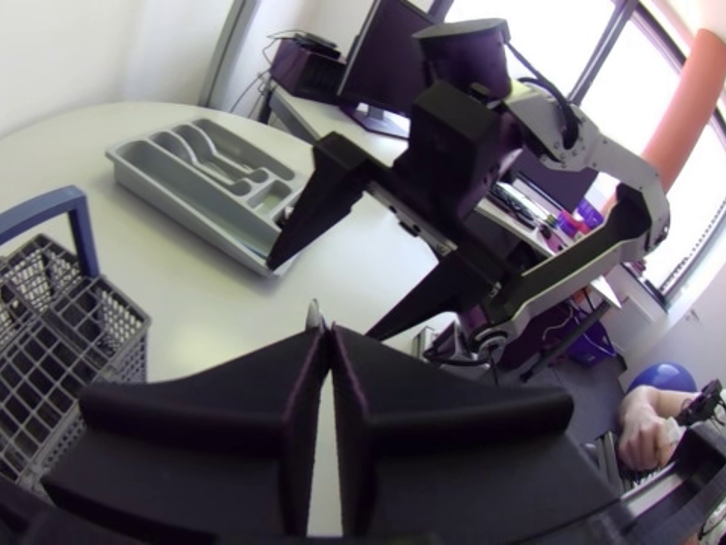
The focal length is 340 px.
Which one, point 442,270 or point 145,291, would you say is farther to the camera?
point 145,291

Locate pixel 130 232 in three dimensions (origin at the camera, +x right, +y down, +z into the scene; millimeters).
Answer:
(-329, -53, 406)

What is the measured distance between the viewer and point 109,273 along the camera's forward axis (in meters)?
0.35

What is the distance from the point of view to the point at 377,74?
112.3cm

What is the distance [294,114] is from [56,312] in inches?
43.78

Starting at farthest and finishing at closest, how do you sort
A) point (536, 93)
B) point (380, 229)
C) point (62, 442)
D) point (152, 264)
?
point (380, 229) > point (152, 264) > point (536, 93) > point (62, 442)

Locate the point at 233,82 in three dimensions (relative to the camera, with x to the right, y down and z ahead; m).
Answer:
(-0.575, -0.863, 1.307)

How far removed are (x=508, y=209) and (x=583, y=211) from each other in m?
0.80

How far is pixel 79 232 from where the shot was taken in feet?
0.58

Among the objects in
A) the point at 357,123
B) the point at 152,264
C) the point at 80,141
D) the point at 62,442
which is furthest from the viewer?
the point at 357,123

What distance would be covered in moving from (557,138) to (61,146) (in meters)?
0.76

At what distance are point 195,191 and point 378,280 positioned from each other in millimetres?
351

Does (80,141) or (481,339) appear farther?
(80,141)

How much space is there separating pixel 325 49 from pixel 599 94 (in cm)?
203.7

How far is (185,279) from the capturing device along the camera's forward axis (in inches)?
16.04

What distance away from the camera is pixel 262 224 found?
20.09 inches

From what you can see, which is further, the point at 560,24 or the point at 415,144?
the point at 560,24

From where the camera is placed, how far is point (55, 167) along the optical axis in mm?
389

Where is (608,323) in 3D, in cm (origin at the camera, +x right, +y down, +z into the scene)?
(239.5, 53.1, 268.2)

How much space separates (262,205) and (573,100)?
237.6 centimetres

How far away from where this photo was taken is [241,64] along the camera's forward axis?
50.36 inches

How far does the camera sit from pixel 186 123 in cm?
57.4

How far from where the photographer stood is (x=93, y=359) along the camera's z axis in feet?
0.58
